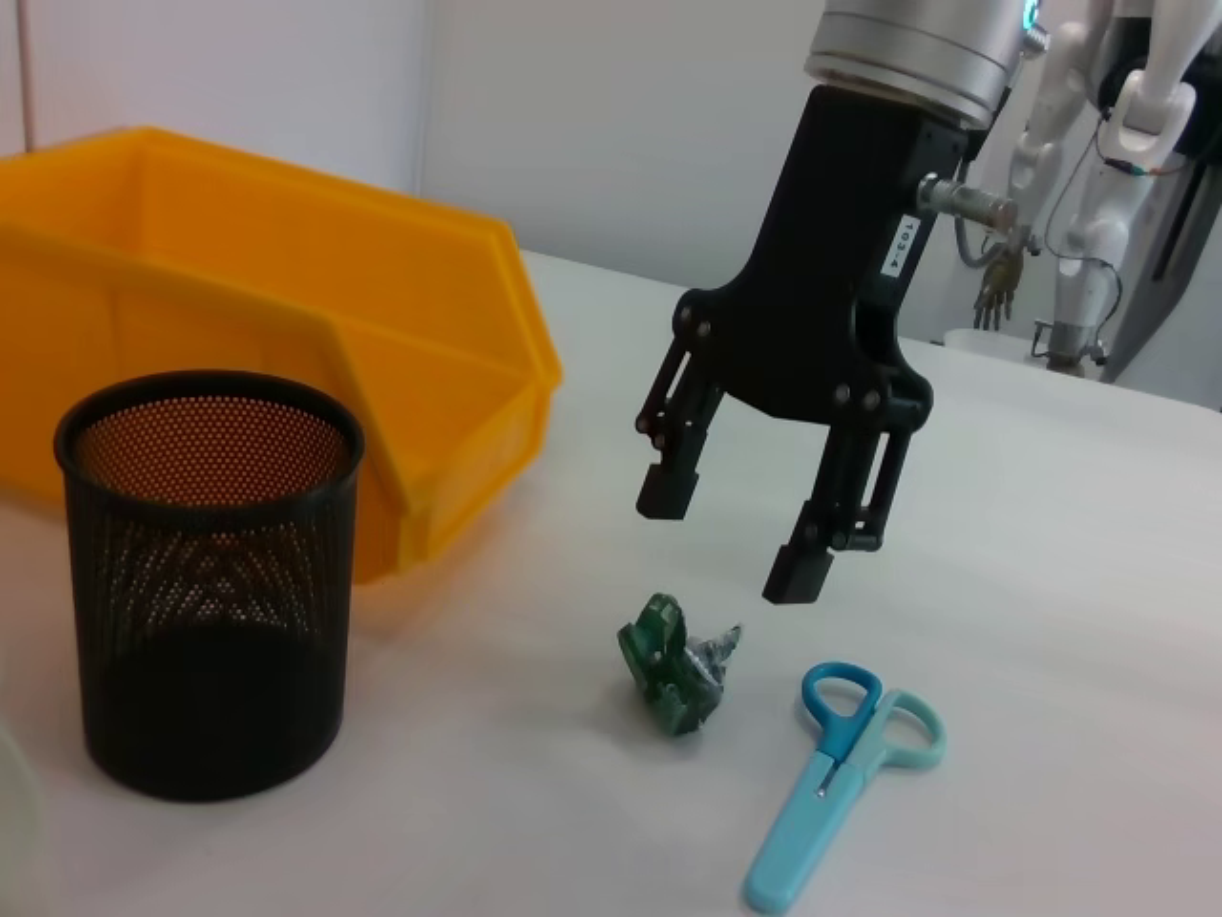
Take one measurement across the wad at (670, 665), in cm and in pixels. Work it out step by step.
Real size ≈ 3.9 cm
Edge pixels: (619, 642), (722, 688)
Apparent size = √((722 - 619)² + (688 - 642)²) = 113 px
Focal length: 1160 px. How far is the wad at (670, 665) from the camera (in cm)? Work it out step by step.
Distance = focal length × real size / apparent size = 1160 × 3.9 / 113 = 40.0 cm
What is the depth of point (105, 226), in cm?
51.4
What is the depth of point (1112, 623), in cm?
51.0
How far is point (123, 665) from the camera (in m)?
0.33
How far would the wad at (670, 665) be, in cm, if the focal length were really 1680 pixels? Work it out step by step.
Distance = focal length × real size / apparent size = 1680 × 3.9 / 113 = 58.0 cm
